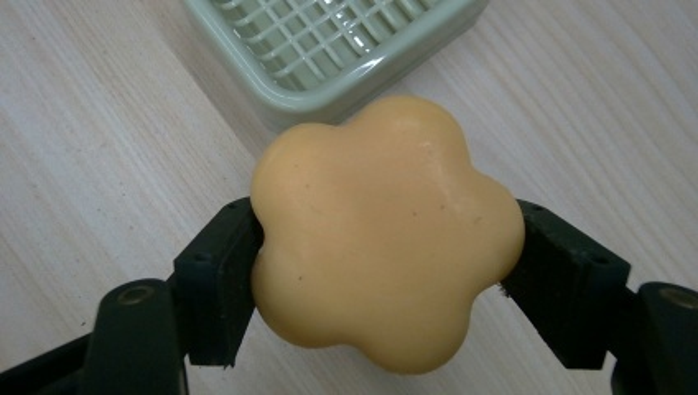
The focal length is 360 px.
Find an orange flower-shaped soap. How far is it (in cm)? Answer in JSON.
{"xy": [394, 226], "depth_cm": 7.3}
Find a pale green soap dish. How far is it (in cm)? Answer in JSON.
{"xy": [313, 53], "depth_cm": 14.5}
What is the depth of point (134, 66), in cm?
15.3
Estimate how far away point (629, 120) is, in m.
0.173
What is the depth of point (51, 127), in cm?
14.8
